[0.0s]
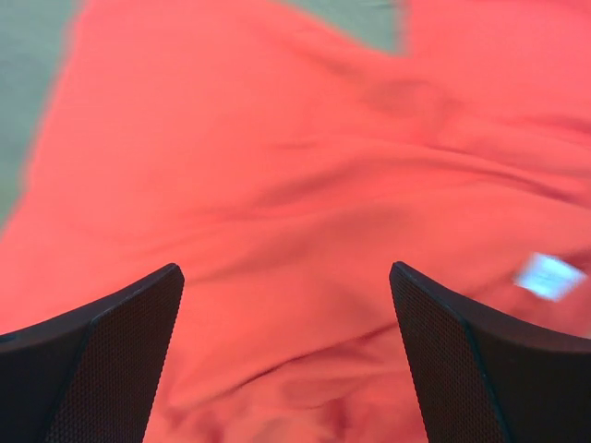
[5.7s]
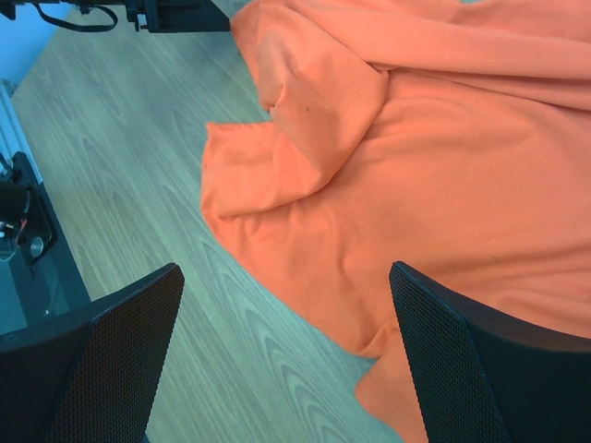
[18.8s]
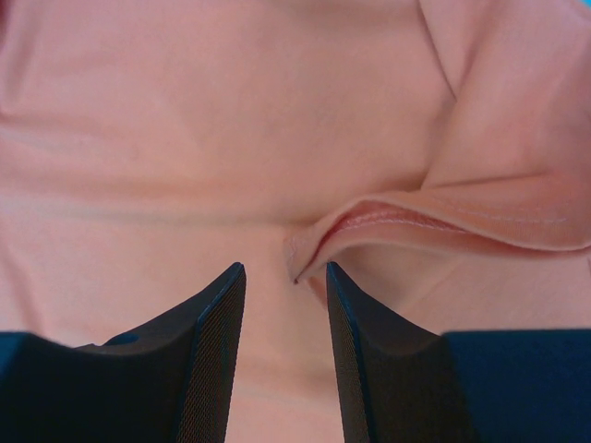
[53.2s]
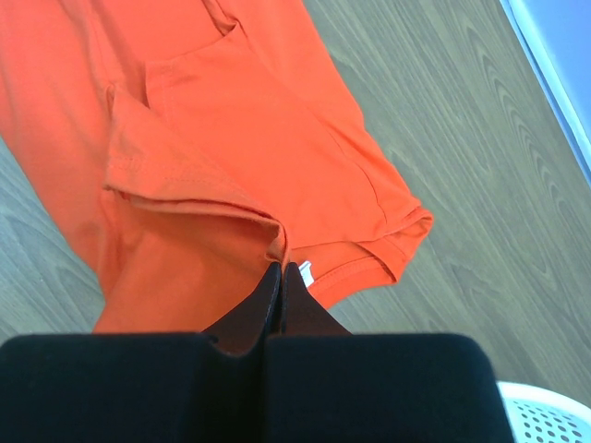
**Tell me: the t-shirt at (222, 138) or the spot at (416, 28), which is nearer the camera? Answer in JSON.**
{"estimate": "t-shirt at (222, 138)"}

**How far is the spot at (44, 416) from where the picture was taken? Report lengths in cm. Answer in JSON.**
{"estimate_cm": 3.0}

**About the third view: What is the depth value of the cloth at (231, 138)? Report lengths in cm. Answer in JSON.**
{"estimate_cm": 17.4}

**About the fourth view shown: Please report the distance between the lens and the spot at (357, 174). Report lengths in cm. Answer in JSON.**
{"estimate_cm": 31.9}

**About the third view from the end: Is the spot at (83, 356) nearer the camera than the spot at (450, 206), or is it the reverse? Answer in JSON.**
{"estimate": "spot at (83, 356)"}

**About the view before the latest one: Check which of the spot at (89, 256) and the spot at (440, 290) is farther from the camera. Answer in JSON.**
{"estimate": "spot at (89, 256)"}

